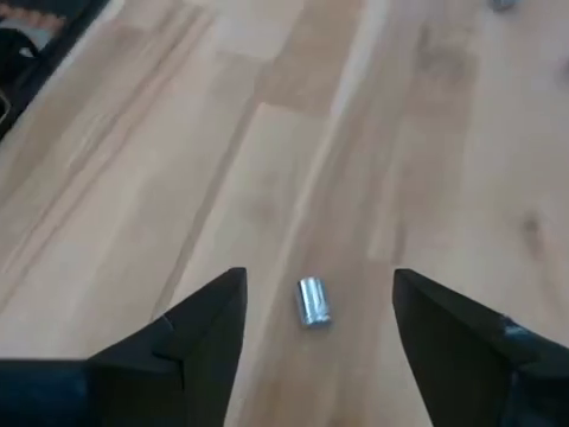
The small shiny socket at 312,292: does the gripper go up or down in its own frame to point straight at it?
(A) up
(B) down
B
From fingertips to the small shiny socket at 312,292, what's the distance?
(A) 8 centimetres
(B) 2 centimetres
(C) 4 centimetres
A
